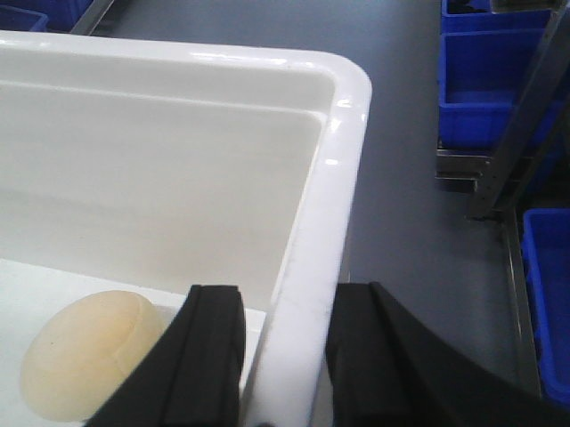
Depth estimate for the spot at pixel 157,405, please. Along the camera's viewing axis, the spot at pixel 157,405 is 70 millimeters out.
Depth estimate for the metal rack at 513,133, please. Along the camera's viewing axis, the metal rack at 513,133 is 1005 millimeters out.
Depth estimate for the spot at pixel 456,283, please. Along the camera's viewing axis, the spot at pixel 456,283 is 1117 millimeters out.
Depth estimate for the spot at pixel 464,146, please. Along the camera's viewing axis, the spot at pixel 464,146 is 1153 millimeters out.
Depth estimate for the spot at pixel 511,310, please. Along the camera's viewing axis, the spot at pixel 511,310 is 1054 millimeters out.
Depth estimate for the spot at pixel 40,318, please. Along the camera's viewing axis, the spot at pixel 40,318 is 354 millimeters out.
